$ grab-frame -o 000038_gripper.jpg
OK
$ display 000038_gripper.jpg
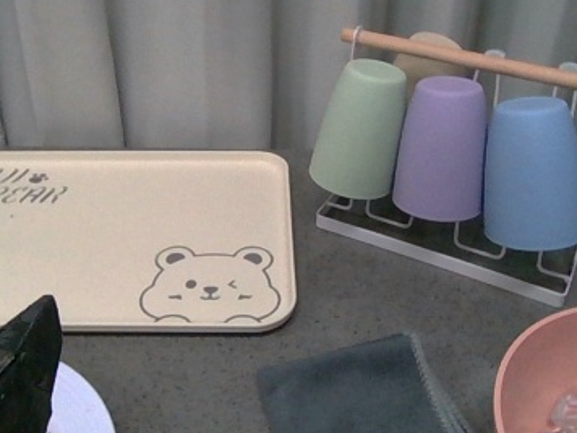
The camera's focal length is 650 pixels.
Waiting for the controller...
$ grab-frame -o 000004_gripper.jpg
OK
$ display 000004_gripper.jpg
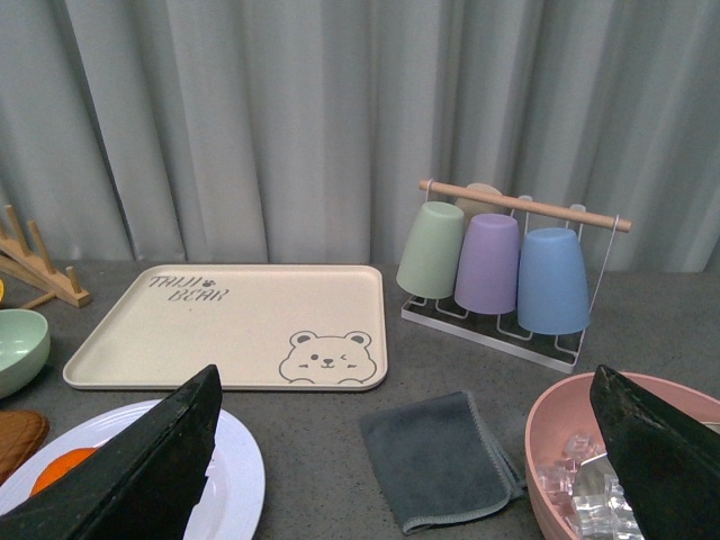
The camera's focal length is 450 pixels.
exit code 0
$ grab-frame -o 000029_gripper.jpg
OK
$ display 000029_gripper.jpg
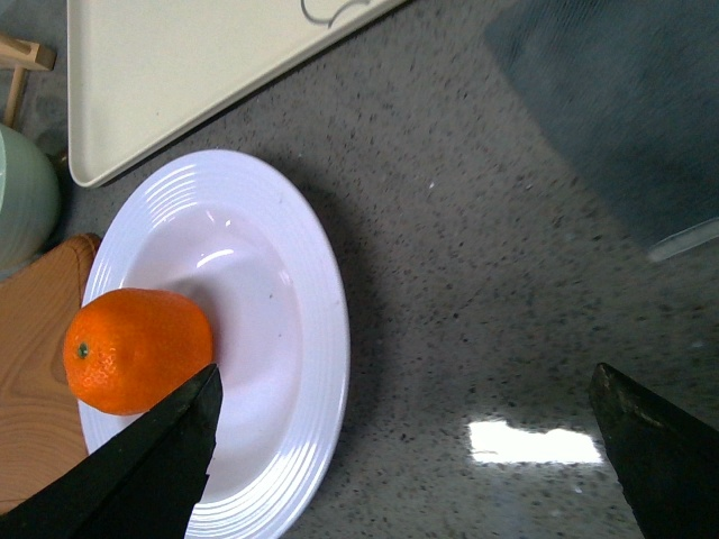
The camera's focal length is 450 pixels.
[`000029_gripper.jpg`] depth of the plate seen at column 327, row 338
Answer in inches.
7.8 inches
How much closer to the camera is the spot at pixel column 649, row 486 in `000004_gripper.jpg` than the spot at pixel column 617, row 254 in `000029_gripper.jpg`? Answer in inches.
3.3 inches
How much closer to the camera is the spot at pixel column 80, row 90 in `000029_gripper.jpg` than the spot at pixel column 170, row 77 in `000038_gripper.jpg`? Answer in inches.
12.3 inches
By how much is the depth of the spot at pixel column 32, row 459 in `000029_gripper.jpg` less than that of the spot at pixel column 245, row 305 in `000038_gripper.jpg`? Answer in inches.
7.4 inches
